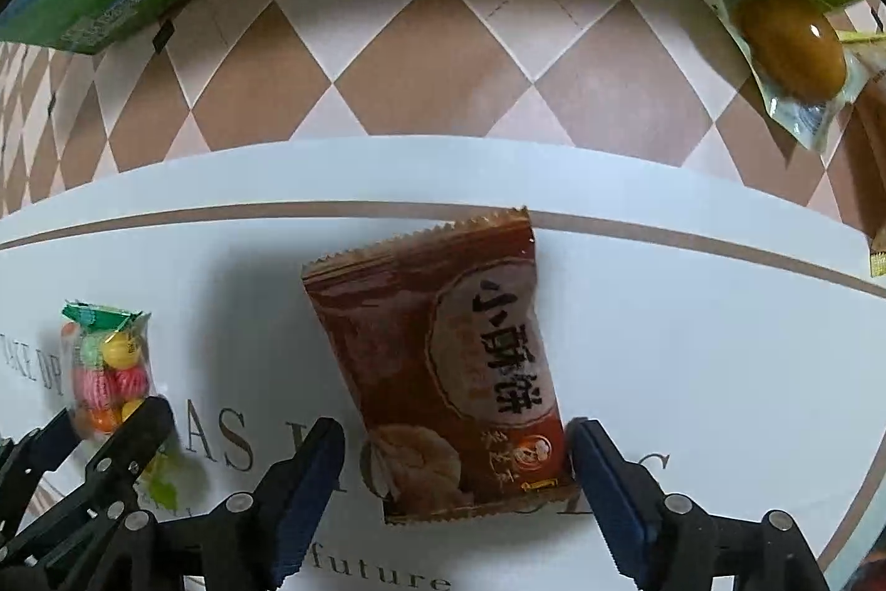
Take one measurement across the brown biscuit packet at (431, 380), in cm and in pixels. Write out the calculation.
Actual size ≈ 4.8 cm
Opposite edges: (353, 401), (545, 350)
Size in the image = sqrt((545 - 353)^2 + (401 - 350)^2) = 199 px
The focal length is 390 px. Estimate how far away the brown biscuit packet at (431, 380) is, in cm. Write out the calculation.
Distance from the camera = focal length * actual size / size in the image = 390 * 4.8 / 199 = 9.4 cm
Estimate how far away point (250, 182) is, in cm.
8.4
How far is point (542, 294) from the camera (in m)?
0.087
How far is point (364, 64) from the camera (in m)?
0.074
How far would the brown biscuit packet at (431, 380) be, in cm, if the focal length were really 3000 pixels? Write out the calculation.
Distance from the camera = focal length * actual size / size in the image = 3000 * 4.8 / 199 = 72.4 cm
